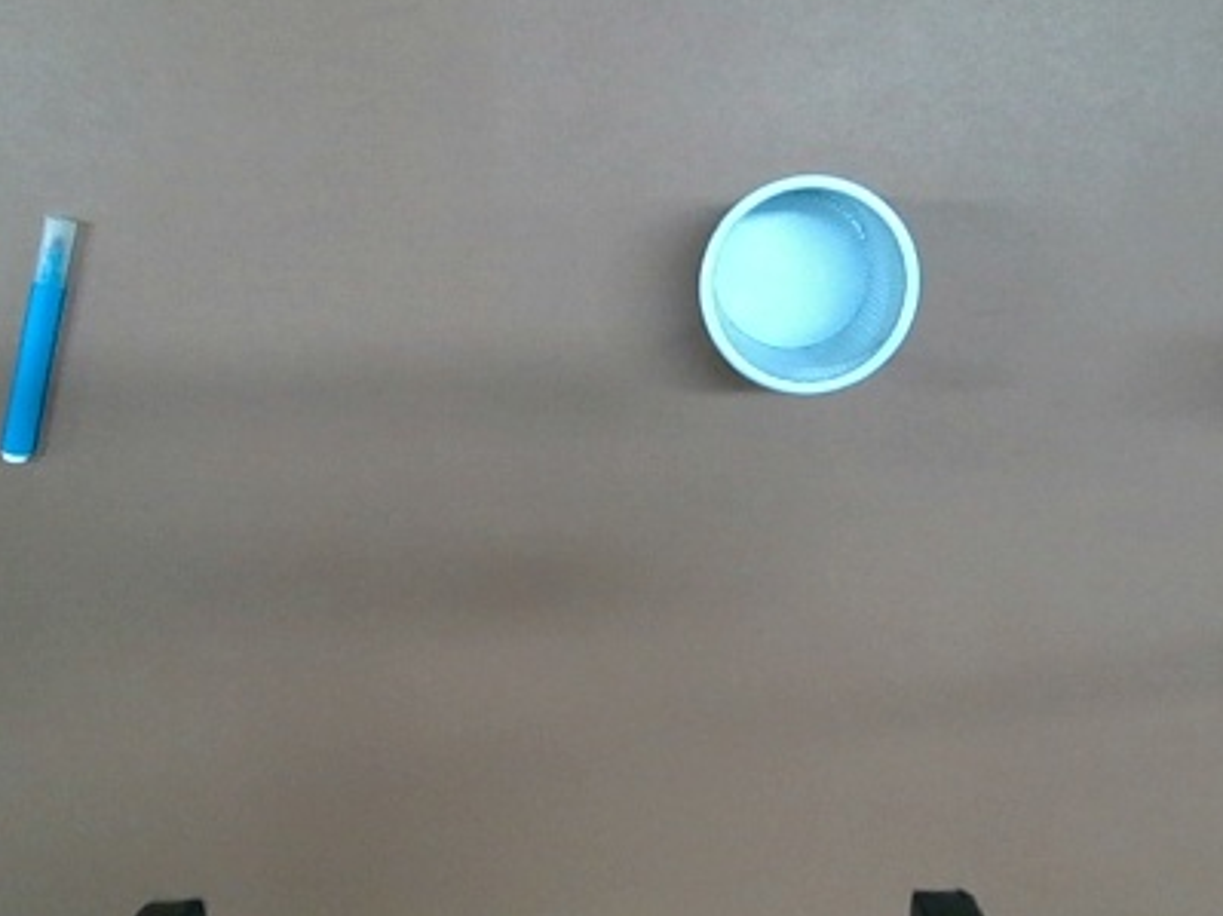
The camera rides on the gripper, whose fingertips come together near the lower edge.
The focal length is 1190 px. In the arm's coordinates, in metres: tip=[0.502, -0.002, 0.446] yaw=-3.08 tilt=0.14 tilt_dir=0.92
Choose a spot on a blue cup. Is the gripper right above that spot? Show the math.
Blue cup: pixel (810, 289)
Spot straight below the gripper: (695, 402)
Gap right in the picture ≈ 0.057 m
Gap up in the picture ≈ 0.057 m
Picture right, in the arm's axes = (cos(yaw), sin(yaw)) = (cos(-3.08), sin(-3.08)) = (-0.998, -0.062)
Picture up, in the arm's axes = (-sin(yaw), cos(yaw)) = (0.062, -0.998)
Move = gap right × picture right + gap up × picture up = 0.057 × (-0.998, -0.062) + 0.057 × (0.062, -0.998) = (-0.053, -0.060) m
New position = tip + move = (0.502, -0.002) + (-0.053, -0.060) = (0.449, -0.062) m
Distance to move = √((-0.053)² + (-0.060)²) = 0.080 m
Lined up (within 0.02 m)? 0.080 ≥ 0.02, so no
